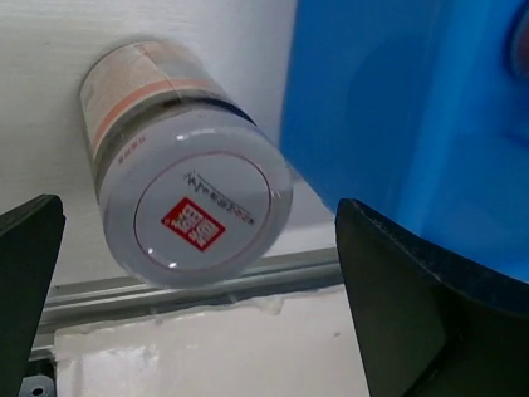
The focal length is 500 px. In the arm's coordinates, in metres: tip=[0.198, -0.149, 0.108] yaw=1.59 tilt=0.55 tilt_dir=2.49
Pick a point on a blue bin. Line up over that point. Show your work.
Blue bin: at (409, 117)
Going straight down, the gripper lands at: (196, 208)
Gap right in the picture ≈ 0.066 m
Gap up in the picture ≈ 0.023 m
Picture right, in the arm's axes = (cos(yaw), sin(yaw)) = (cos(1.59), sin(1.59)) = (-0.019, 1.000)
Picture up, in the arm's axes = (-sin(yaw), cos(yaw)) = (-1.000, -0.019)
Move = gap right × picture right + gap up × picture up = 0.066 × (-0.019, 1.000) + 0.023 × (-1.000, -0.019) = (-0.024, 0.066) m
New position = tip + move = (0.198, -0.149) + (-0.024, 0.066) = (0.174, -0.083) m
Length of the move = √((-0.024)² + 0.066²) = 0.070 m
Lined up before moving (within 0.02 m)? 0.070 ≥ 0.02, so no
